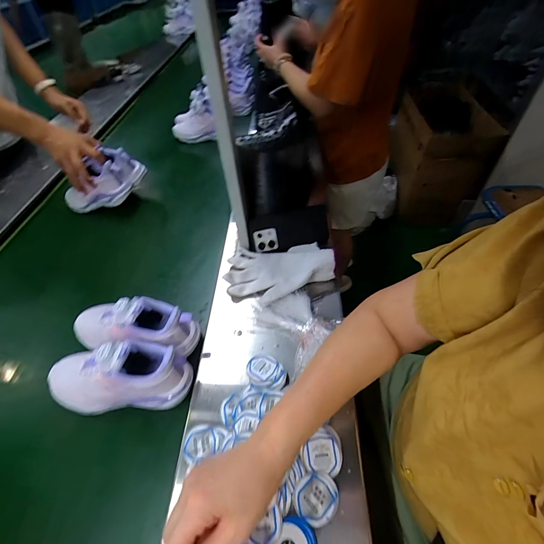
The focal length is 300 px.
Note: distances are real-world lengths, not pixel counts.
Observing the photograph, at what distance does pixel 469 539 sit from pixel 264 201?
21.15 inches

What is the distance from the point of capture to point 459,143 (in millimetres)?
1291

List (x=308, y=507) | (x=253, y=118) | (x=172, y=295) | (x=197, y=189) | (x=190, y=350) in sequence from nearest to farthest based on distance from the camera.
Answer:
(x=308, y=507) < (x=190, y=350) < (x=172, y=295) < (x=197, y=189) < (x=253, y=118)

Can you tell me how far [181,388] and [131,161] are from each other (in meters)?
0.619

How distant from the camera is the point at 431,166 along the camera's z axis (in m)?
1.381

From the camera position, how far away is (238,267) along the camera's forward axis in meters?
0.585

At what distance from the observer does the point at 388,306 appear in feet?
1.126

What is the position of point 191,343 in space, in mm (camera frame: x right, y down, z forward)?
(-135, 119, 495)

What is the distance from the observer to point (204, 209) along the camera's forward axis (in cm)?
78.1

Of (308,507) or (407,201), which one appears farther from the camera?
(407,201)

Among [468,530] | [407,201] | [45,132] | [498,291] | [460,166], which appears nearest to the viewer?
[498,291]

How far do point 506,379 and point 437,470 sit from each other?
151 millimetres

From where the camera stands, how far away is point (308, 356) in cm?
44.6

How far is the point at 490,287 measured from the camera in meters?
0.231

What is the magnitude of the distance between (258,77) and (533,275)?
4.238ft

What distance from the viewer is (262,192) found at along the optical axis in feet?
1.934

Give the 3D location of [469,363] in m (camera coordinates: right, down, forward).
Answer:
(0.178, 0.083, 0.268)

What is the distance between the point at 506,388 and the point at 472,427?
5.3 centimetres

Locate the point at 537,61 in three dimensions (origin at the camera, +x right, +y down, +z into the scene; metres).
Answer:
(0.979, -0.776, 1.093)

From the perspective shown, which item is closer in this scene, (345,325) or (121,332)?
(345,325)

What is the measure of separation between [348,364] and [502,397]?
13.7 centimetres

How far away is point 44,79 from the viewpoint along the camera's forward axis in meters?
0.922
